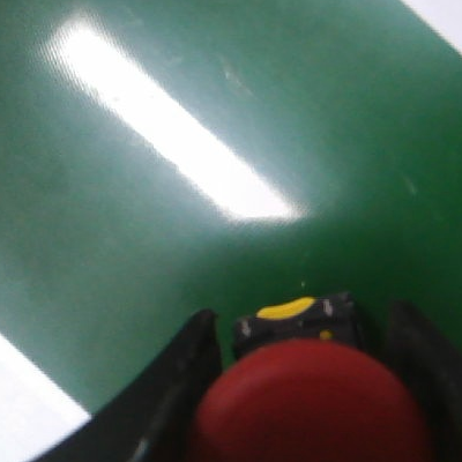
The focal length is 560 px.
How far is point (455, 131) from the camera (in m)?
0.168
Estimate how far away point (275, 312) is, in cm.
13.1
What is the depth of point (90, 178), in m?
0.166
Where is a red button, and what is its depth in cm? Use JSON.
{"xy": [313, 418], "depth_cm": 8.6}
